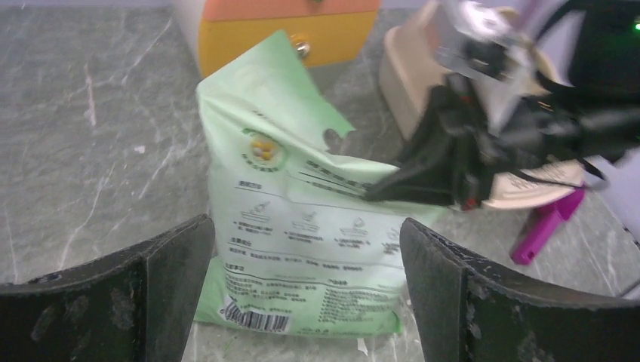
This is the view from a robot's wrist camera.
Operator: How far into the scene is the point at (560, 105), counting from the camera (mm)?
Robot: Maybe 226mm.
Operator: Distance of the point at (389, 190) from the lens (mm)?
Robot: It's about 288mm away.
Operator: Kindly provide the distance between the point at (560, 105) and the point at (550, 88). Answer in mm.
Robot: 16mm
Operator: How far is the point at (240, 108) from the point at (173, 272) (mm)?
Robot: I get 190mm.
